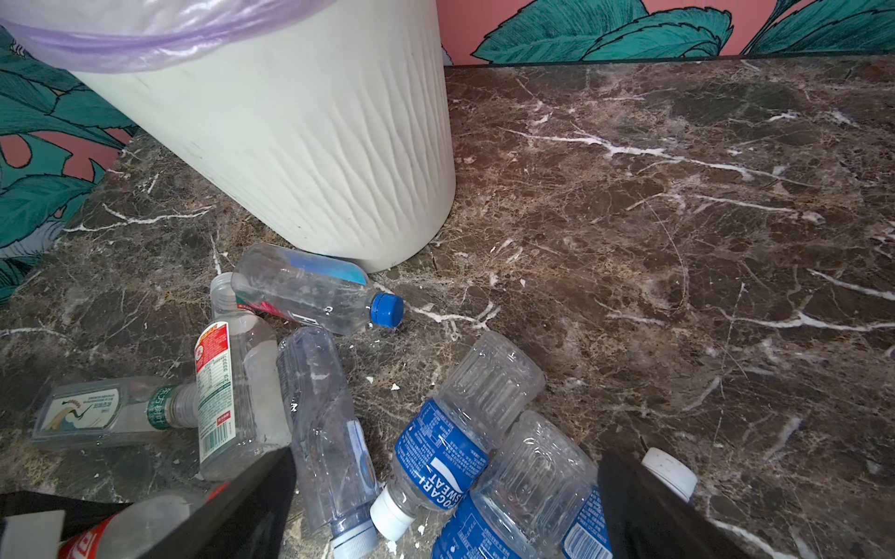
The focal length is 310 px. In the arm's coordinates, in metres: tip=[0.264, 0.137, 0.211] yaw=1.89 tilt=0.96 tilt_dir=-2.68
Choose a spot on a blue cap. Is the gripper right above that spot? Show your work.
Blue cap: at (387, 310)
Going straight down, the gripper lands at: (482, 465)
Offset right in the picture ≈ -0.081 m
Offset up in the picture ≈ 0.121 m
Picture right, in the arm's axes = (cos(yaw), sin(yaw)) = (cos(1.89), sin(1.89)) = (-0.314, 0.949)
Picture up, in the arm's axes = (-sin(yaw), cos(yaw)) = (-0.949, -0.314)
Move = offset right * picture right + offset up * picture up = -0.081 * (-0.314, 0.949) + 0.121 * (-0.949, -0.314) = (-0.089, -0.115) m
Target = tip + move = (0.264, 0.137) + (-0.089, -0.115) = (0.175, 0.022) m
Distance to move = sqrt((-0.089)^2 + (-0.115)^2) = 0.145 m
Lined up (within 0.02 m)? 0.145 >= 0.02, so no
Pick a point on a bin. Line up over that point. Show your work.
Bin: at (289, 146)
Going straight down, the gripper lands at: (482, 465)
Offset right in the picture ≈ -0.100 m
Offset up in the picture ≈ 0.169 m
Picture right, in the arm's axes = (cos(yaw), sin(yaw)) = (cos(1.89), sin(1.89)) = (-0.314, 0.949)
Picture up, in the arm's axes = (-sin(yaw), cos(yaw)) = (-0.949, -0.314)
Move = offset right * picture right + offset up * picture up = -0.100 * (-0.314, 0.949) + 0.169 * (-0.949, -0.314) = (-0.129, -0.148) m
Target = tip + move = (0.264, 0.137) + (-0.129, -0.148) = (0.135, -0.011) m
Distance to move = sqrt((-0.129)^2 + (-0.148)^2) = 0.196 m
Lined up already (within 0.02 m)? 0.196 >= 0.02, so no
